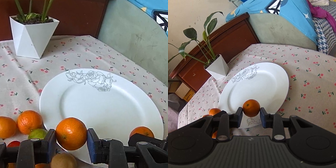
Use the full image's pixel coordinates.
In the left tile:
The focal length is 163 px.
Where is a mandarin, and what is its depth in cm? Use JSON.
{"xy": [71, 133], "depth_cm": 13.8}
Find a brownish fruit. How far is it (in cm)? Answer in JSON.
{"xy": [64, 164], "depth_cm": 15.8}
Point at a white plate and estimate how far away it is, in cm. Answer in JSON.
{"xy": [116, 82], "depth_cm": 30.8}
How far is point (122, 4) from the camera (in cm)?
43.7
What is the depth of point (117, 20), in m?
0.468
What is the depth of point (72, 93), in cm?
26.8
